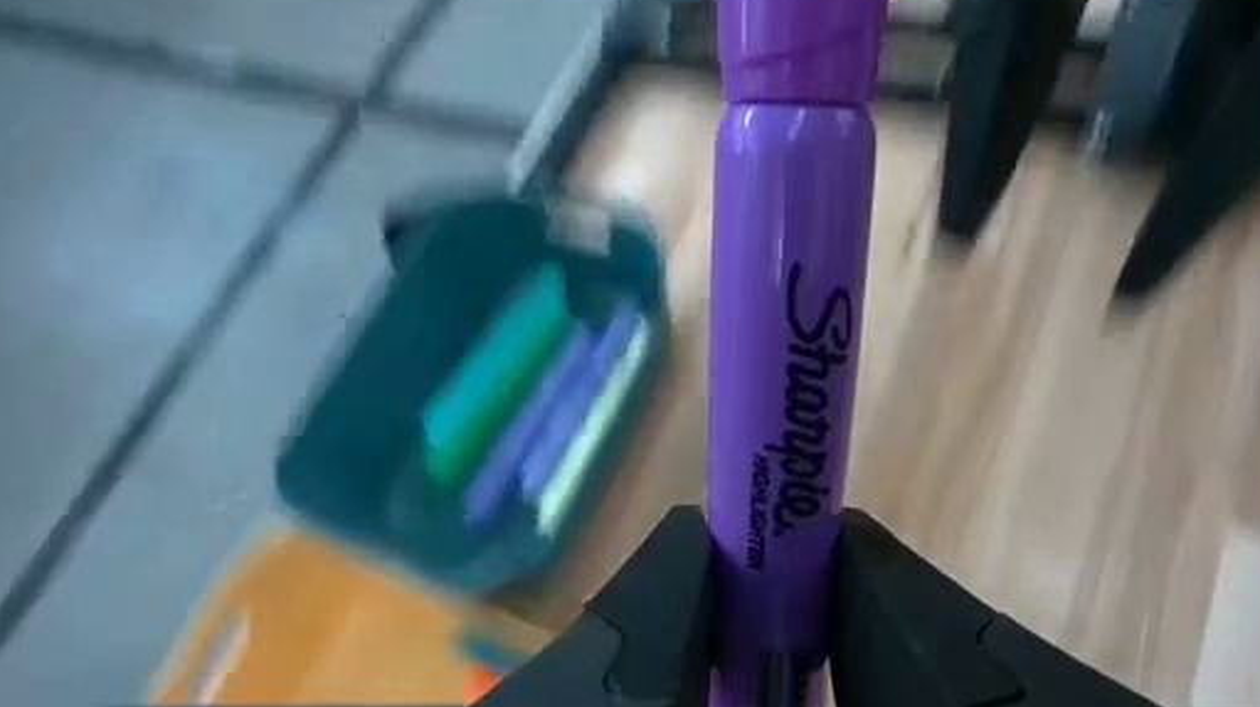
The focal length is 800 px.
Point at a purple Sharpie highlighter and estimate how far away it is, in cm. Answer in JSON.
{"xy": [773, 333], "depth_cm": 8.1}
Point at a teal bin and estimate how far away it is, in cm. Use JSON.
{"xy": [474, 392], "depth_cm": 44.3}
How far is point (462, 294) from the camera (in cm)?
45.7
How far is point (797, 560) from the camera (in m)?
0.089
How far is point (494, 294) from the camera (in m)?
0.477
